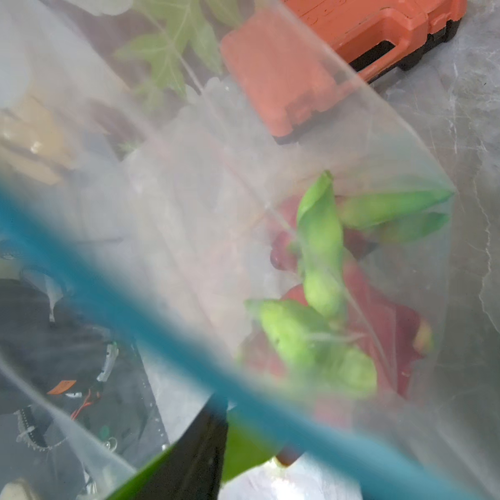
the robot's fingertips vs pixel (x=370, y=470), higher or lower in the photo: higher
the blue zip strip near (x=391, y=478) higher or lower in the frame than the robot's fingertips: lower
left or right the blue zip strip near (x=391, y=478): right
